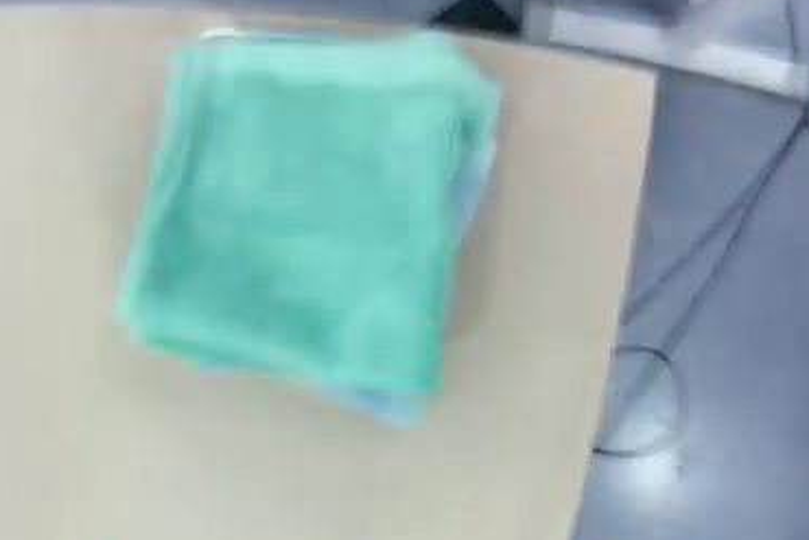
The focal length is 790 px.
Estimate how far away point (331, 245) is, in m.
0.385
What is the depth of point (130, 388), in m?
0.488
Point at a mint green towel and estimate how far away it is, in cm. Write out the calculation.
Position in the image: (315, 219)
Edges: (273, 375), (348, 38)
Size in the image = sqrt((348 - 273)**2 + (375 - 38)**2) = 345 px
Actual size ~ 17.8 cm
Depth = focal length * actual size / size in the image = 790 * 17.8 / 345 = 40.8 cm
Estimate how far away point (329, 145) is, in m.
0.383
